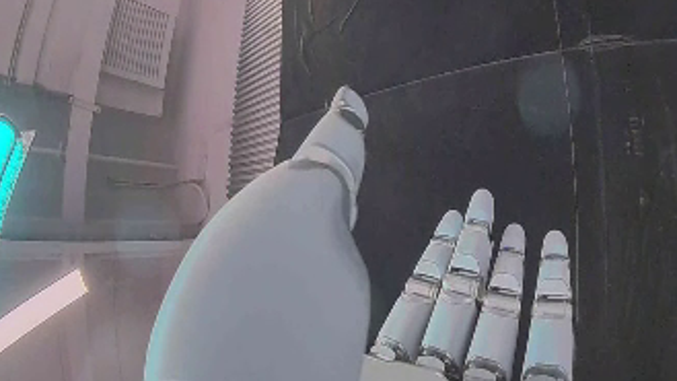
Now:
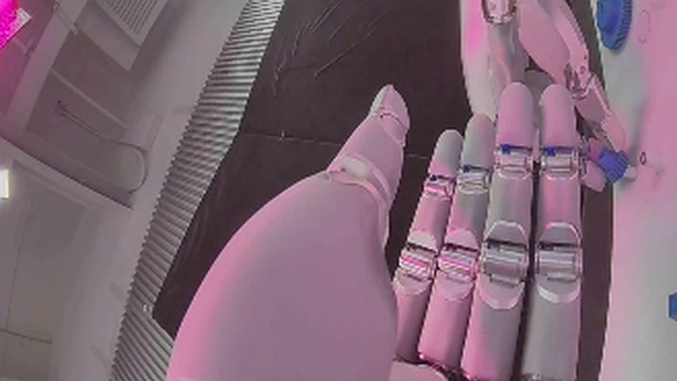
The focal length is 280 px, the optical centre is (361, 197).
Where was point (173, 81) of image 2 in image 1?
[205, 103]
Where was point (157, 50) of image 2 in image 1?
[180, 83]
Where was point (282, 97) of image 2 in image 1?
[316, 65]
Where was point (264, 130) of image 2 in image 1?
[307, 107]
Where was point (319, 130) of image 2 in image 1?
[365, 81]
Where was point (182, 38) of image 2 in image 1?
[199, 59]
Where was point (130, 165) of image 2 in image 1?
[191, 200]
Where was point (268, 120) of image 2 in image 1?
[308, 94]
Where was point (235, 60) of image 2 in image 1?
[256, 54]
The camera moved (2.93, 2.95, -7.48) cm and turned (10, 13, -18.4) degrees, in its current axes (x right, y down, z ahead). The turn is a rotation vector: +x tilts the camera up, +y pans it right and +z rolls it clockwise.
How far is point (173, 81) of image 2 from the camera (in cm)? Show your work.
Same point in image 1: (205, 103)
Lens distortion: too large to triangulate
Estimated depth ≈ 155.6 cm
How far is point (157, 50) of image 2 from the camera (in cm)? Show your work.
Same point in image 1: (180, 83)
Lens distortion: too large to triangulate
Estimated depth ≈ 158.3 cm
